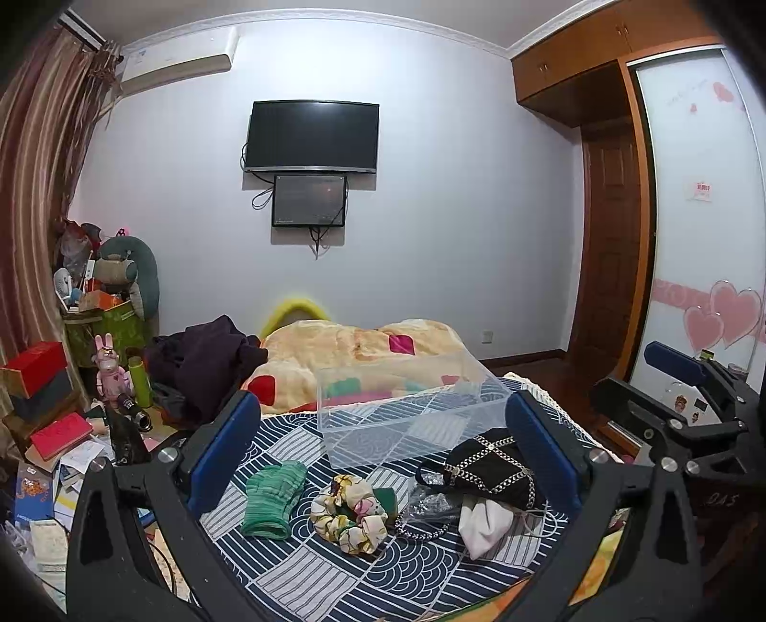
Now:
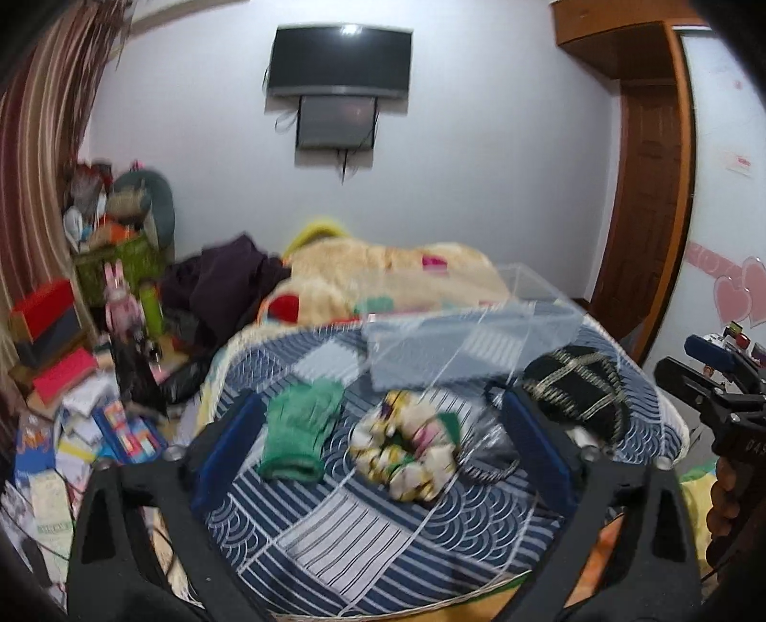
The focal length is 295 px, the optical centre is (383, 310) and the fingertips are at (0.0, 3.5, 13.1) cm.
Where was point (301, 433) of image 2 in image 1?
[273, 504]
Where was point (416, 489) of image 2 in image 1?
[358, 546]
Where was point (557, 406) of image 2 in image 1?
[472, 483]
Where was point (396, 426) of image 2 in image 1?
[342, 499]
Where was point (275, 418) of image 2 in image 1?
[252, 492]
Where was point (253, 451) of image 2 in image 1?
[236, 516]
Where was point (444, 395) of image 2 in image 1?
[390, 473]
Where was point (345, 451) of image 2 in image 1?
[308, 517]
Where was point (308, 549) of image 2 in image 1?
[279, 587]
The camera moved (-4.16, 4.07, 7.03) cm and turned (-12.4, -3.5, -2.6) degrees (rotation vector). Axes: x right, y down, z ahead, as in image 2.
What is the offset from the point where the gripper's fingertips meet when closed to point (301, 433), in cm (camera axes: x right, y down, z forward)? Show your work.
Same point in image 1: (273, 504)
Lens distortion: too large to triangulate
Estimated depth ≈ 22.5 cm
Right of the camera ≈ -6.9 cm
Down from the camera ≈ 10.4 cm
Offset = (right, down, depth) - fingertips = (-6.9, 10.4, 22.5) - (0.0, 3.5, 13.1) = (-6.9, 6.9, 9.4) cm
Is that point where the fingertips would close? no
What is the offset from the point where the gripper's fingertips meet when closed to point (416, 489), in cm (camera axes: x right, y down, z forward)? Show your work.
Same point in image 1: (358, 546)
Lens distortion: too large to triangulate
Estimated depth ≈ 18.4 cm
Right of the camera ≈ 2.4 cm
Down from the camera ≈ 13.0 cm
Offset = (right, down, depth) - fingertips = (2.4, 13.0, 18.4) - (0.0, 3.5, 13.1) = (2.4, 9.5, 5.3) cm
Is that point where the fingertips would close? no
